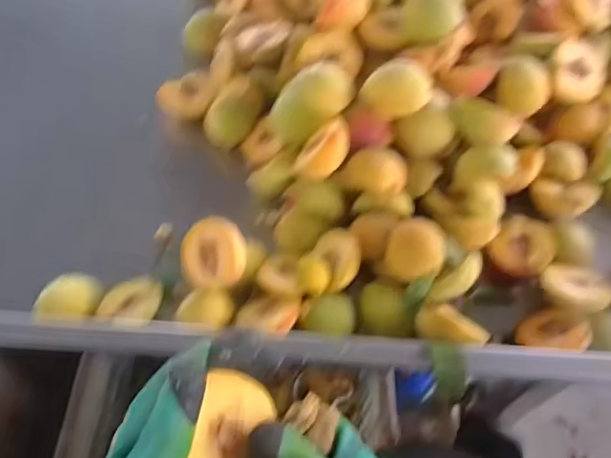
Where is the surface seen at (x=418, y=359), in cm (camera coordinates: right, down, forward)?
(9.5, 11.0, 43.3)

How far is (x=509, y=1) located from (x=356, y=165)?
321mm

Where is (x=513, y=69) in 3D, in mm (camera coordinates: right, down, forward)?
(235, -181, 582)

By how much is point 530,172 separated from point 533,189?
0.077ft

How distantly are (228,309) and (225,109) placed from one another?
25.4 centimetres

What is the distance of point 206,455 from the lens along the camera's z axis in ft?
0.982

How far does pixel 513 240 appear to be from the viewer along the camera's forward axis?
0.524m

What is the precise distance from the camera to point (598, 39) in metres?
0.648

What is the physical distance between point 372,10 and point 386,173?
24.9 centimetres

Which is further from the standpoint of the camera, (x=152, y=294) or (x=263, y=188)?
(x=263, y=188)

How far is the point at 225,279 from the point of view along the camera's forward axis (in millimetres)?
471

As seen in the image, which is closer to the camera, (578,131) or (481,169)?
(481,169)

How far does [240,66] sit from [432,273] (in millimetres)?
347

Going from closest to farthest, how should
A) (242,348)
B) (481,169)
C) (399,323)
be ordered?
(242,348) → (399,323) → (481,169)

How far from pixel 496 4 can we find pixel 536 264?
34.9 cm

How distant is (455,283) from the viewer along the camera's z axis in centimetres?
47.9

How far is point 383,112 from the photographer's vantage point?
542mm

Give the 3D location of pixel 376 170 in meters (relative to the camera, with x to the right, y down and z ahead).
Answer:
(0.072, -0.059, 0.520)

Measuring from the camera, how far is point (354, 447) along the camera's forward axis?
1.048 ft

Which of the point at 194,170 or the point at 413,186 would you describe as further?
the point at 194,170

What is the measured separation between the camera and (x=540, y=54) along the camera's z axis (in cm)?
59.5

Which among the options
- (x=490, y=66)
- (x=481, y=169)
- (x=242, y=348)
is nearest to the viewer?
(x=242, y=348)

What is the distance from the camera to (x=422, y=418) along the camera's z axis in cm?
80.0
